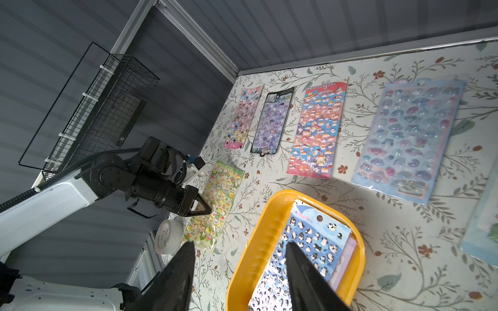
The depth at the blue penguin sheet at (313, 230) is 30.0 centimeters.
